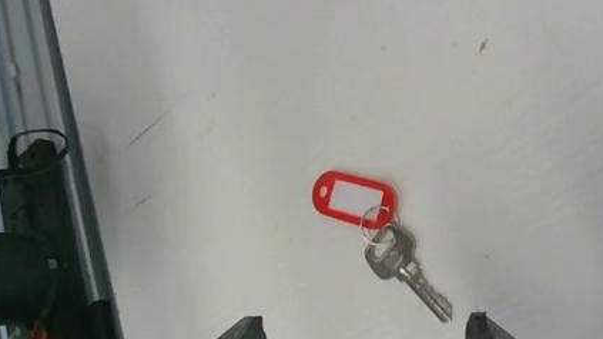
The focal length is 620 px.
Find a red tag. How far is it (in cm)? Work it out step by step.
Pixel: (358, 200)
Opposite edges: (348, 223), (360, 178)
Size in pixels = sqrt((360 - 348)^2 + (223 - 178)^2) = 47 px
Physical size ≈ 2.2 cm
Depth = focal length * physical size / size in pixels = 620 * 2.2 / 47 = 29.0 cm
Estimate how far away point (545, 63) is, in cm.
24.7
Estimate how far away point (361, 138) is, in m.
0.29
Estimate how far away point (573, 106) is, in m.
0.24
